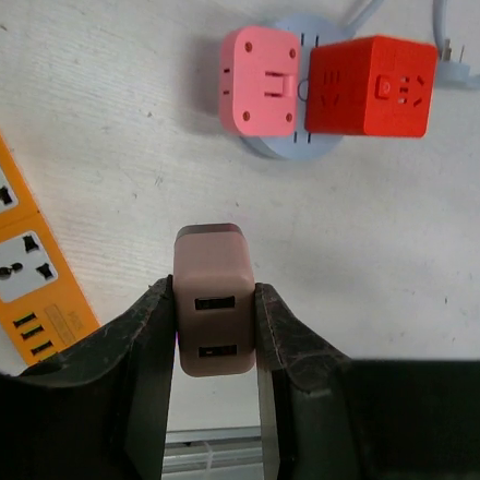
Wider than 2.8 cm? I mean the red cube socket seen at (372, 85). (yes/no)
Yes.

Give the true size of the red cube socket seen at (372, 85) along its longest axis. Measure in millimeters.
~81 mm.

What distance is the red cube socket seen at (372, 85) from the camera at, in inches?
~10.2 in.

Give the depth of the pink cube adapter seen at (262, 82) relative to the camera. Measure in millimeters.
~267 mm.

